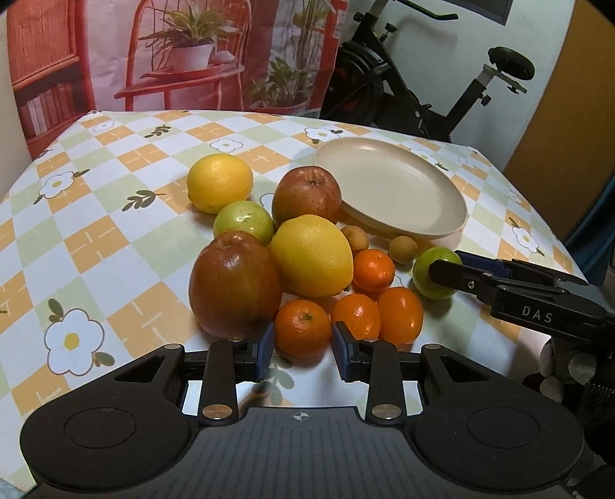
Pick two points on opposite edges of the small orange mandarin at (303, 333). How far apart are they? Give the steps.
Actual size: about 3.8 cm
Edge pixels: (303, 299), (303, 359)
Apparent size = 359 - 299 = 60 px
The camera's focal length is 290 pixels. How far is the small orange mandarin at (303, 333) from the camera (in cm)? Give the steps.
Depth = focal length * actual size / apparent size = 290 * 3.8 / 60 = 18.4 cm
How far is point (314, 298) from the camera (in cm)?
20.9
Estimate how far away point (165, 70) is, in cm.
62.6
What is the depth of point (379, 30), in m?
0.972
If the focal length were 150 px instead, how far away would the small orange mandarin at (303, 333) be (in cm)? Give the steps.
Depth = focal length * actual size / apparent size = 150 * 3.8 / 60 = 9.5 cm
